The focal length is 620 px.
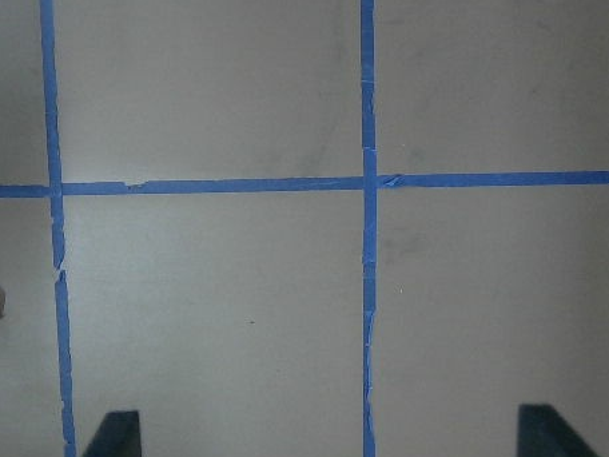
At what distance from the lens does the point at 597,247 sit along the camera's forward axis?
0.49 m

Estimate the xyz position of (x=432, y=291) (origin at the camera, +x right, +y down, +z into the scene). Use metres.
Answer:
(0.099, 0.049, 0.489)

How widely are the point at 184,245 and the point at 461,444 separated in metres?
0.27

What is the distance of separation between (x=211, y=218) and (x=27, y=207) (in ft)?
0.47

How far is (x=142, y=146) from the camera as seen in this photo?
1.541ft

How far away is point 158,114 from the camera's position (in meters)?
0.47

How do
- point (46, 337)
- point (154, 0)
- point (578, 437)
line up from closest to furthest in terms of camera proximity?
point (578, 437)
point (154, 0)
point (46, 337)

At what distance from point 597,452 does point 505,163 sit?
0.793 ft

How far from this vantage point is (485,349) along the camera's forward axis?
19.52 inches

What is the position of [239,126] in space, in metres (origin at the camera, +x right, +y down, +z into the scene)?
(-0.049, -0.078, 0.468)

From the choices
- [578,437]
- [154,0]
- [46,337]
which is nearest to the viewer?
[578,437]

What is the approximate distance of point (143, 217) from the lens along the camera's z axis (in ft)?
1.57

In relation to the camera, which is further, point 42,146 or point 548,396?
point 548,396

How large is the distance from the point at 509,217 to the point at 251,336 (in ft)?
0.72

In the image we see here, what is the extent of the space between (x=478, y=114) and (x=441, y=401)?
0.23 m

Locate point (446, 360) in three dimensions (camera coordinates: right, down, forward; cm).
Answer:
(11.1, 10.3, 49.7)

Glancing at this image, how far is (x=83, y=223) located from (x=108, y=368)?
0.12 meters

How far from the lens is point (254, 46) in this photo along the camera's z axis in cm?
46.0

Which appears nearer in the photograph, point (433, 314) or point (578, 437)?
point (578, 437)

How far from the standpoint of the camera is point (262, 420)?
1.645 ft

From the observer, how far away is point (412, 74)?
0.47 m

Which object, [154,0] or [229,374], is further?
[229,374]

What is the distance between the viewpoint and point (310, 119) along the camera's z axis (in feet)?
1.54
